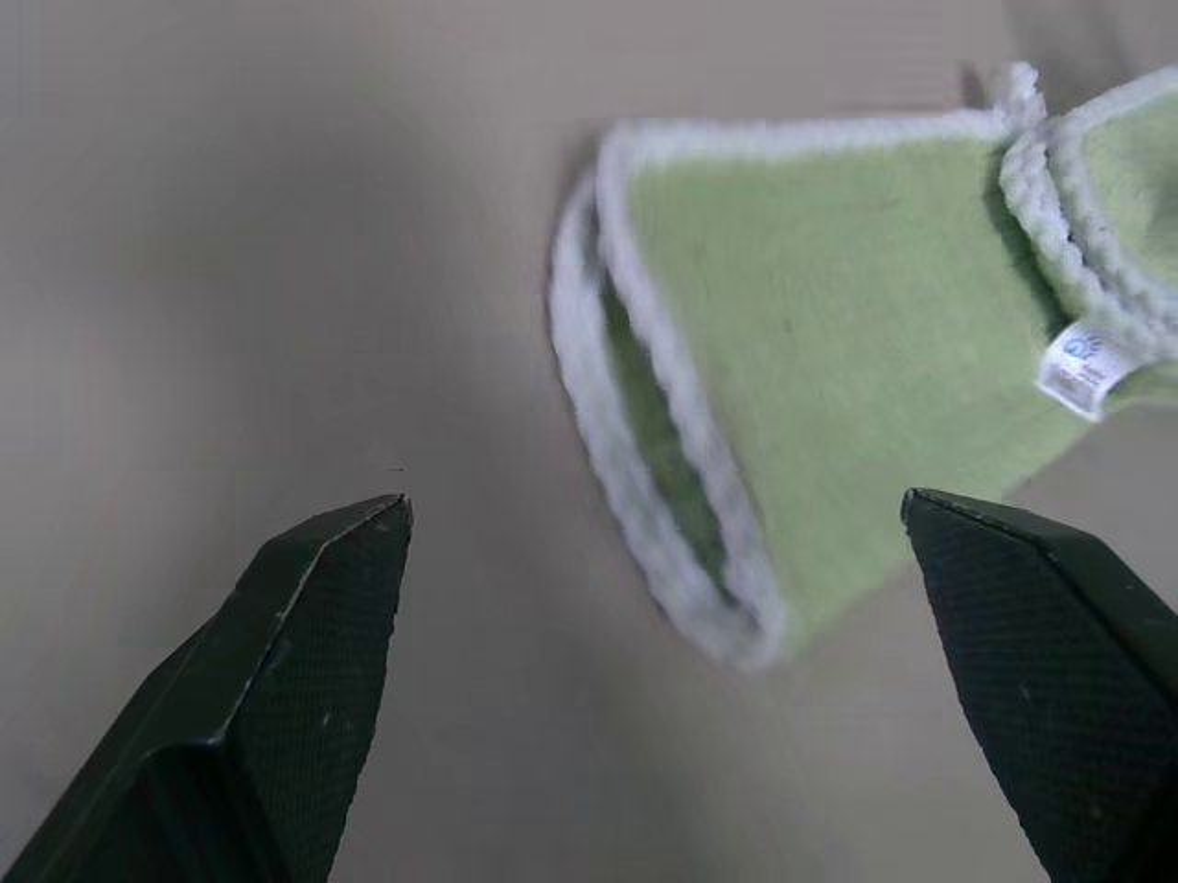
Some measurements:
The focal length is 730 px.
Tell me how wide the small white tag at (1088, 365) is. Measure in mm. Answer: 23 mm
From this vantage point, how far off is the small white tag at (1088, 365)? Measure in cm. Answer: 22.6 cm
